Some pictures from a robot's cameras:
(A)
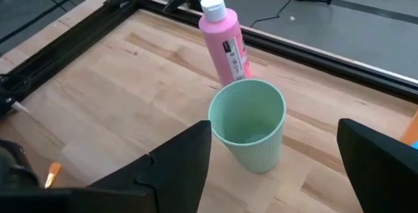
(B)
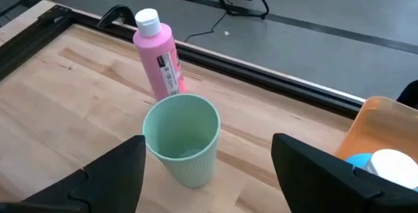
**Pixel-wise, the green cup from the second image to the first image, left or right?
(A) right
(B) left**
A

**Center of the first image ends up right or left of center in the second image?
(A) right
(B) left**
B

